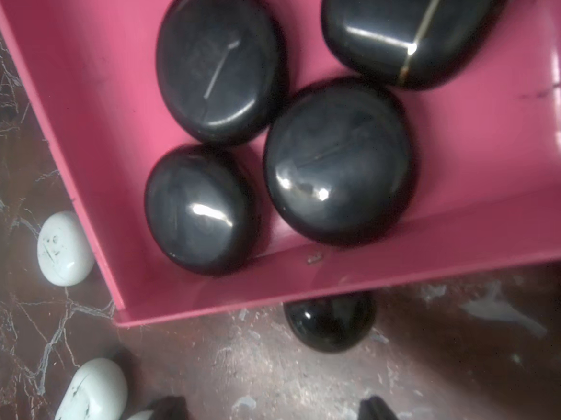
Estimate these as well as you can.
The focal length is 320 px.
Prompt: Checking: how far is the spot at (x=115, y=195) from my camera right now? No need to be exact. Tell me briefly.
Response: Looking through the camera, the spot at (x=115, y=195) is about 14 centimetres away.

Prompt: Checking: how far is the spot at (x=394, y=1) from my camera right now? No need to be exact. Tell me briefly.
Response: Looking through the camera, the spot at (x=394, y=1) is about 8 centimetres away.

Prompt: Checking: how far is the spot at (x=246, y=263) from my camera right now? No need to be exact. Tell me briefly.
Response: Looking through the camera, the spot at (x=246, y=263) is about 13 centimetres away.

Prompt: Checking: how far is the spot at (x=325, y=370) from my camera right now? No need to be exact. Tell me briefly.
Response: Looking through the camera, the spot at (x=325, y=370) is about 15 centimetres away.

